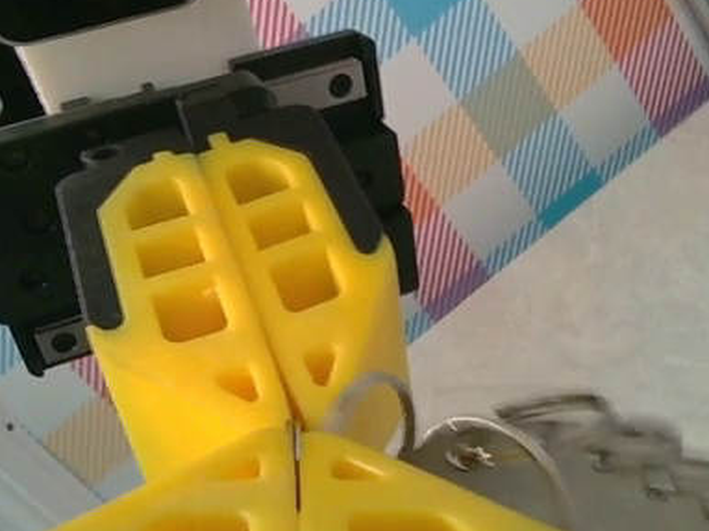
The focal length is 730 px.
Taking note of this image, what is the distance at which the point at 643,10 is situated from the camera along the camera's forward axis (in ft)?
2.743

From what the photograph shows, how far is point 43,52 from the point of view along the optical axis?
0.140 meters

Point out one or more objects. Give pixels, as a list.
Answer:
- keyring (646, 450)

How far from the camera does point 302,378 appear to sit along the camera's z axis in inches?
4.16

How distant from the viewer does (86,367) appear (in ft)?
2.632

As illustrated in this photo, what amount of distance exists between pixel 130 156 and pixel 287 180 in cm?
3.3

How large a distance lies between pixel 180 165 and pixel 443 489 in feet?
0.255

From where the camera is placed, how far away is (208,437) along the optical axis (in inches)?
4.12

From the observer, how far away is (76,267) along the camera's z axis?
0.116 meters

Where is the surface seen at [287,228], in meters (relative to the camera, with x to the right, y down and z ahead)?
(-0.012, -0.006, 0.125)

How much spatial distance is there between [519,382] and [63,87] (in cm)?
58.3

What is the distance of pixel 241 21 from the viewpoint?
155 millimetres

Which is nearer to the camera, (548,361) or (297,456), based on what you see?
(297,456)

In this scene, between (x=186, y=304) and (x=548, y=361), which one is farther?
(x=548, y=361)

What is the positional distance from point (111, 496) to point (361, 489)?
2.861 feet

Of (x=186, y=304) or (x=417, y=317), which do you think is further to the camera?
(x=417, y=317)

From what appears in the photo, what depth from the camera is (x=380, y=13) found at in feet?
2.491

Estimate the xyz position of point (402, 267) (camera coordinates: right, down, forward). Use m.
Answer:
(0.012, 0.000, 0.187)
